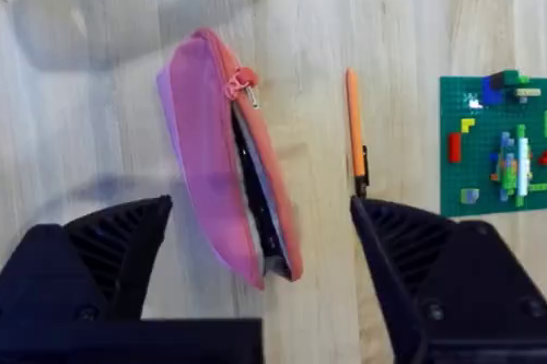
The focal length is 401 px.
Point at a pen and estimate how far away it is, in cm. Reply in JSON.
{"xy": [355, 127], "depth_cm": 42.2}
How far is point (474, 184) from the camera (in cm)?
46.7
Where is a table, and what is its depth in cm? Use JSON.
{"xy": [67, 122], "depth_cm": 35.7}
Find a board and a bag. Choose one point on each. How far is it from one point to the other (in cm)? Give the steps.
Board: pixel (495, 143), depth: about 47.0 cm
Bag: pixel (220, 187), depth: about 31.8 cm
Offset in the image plane: about 31.3 cm
Depth offset = 47.0 - 31.8 = 15.2 cm
Distance = sqrt(offset in the image plane^2 + depth offset^2) = sqrt(31.3^2 + 15.2^2) = 34.8 cm
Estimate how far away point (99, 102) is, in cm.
36.3
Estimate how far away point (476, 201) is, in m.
0.468
